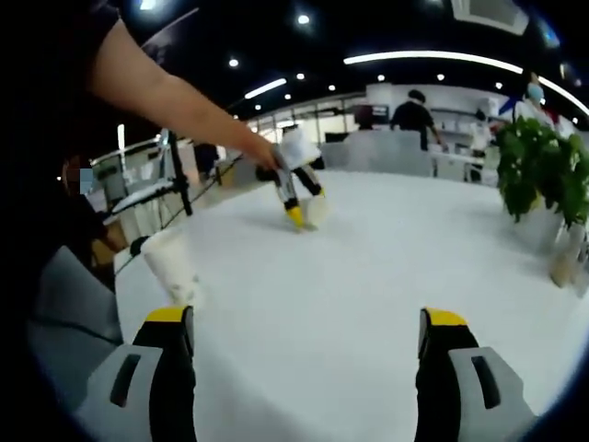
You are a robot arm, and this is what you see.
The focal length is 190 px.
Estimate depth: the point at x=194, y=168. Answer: 546.9 cm.
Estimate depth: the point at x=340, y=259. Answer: 32.9 cm.
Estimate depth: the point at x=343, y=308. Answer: 22.8 cm.
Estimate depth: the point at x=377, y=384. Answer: 12.5 cm.
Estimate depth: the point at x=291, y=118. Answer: 544.1 cm.
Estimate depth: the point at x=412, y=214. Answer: 46.6 cm.
